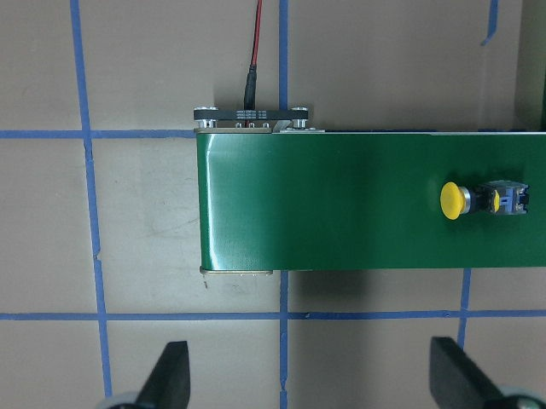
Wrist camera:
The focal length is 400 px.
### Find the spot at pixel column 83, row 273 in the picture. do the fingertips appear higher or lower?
The fingertips are lower in the picture.

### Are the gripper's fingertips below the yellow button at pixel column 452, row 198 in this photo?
Yes.

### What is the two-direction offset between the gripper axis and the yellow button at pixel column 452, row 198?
Move 169 millimeters to the right and 37 millimeters up.

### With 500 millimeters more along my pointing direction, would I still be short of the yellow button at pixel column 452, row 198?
No

